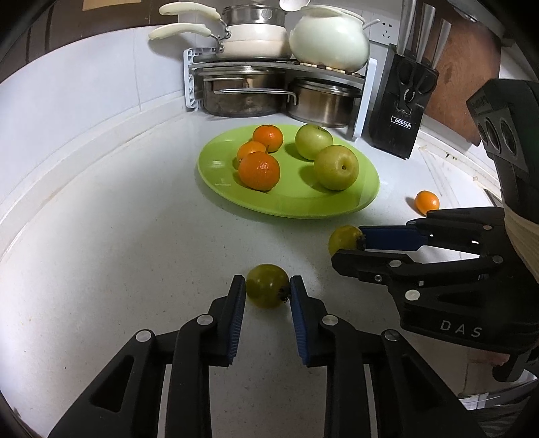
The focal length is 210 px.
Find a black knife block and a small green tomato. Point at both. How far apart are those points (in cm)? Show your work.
Black knife block: pixel (402, 115), depth: about 27.9 cm
Small green tomato: pixel (266, 285), depth: about 11.5 cm
Gap in the image plane: about 34.7 cm
Depth gap = 27.9 - 11.5 = 16.4 cm
Total distance = sqrt(gap in the image plane^2 + depth gap^2) = sqrt(34.7^2 + 16.4^2) = 38.4 cm
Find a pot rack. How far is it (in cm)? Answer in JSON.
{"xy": [269, 65], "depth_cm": 29.4}
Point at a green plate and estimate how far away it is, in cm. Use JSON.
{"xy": [290, 206], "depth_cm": 17.8}
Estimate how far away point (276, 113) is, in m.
0.434
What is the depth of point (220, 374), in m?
0.098
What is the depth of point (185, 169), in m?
0.242
